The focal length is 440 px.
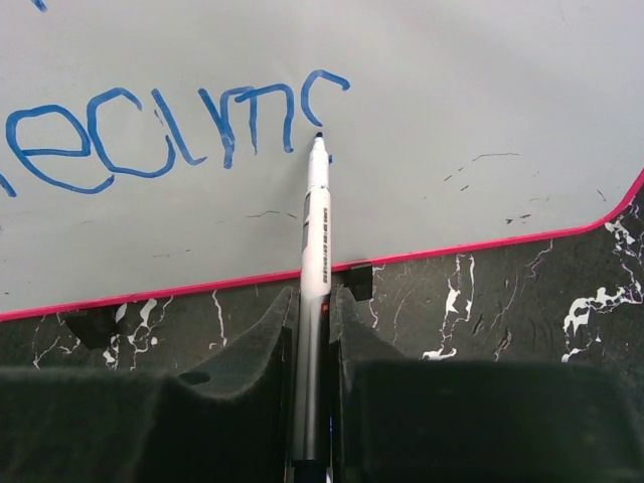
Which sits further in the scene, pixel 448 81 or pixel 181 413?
pixel 448 81

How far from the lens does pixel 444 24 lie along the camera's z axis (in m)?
0.159

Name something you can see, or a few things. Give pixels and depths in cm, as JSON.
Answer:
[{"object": "white marker", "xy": [315, 231], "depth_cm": 15.3}]

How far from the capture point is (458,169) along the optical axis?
21.5 centimetres

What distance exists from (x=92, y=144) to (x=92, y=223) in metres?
0.046

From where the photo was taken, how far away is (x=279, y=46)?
0.156m

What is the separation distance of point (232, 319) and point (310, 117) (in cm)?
14.9

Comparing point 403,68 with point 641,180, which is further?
point 641,180

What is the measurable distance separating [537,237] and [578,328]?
79 millimetres

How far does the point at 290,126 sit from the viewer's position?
182 millimetres

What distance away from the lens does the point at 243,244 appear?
9.09 inches

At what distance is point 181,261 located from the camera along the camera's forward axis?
0.765 feet

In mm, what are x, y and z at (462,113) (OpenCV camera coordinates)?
(62, -56, 190)

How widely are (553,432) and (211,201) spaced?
0.191 m

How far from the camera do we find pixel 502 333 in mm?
287

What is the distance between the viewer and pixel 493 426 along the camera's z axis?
0.031 metres

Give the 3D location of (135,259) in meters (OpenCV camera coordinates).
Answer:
(-0.095, 0.009, 0.227)

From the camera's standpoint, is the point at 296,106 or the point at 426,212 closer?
the point at 296,106
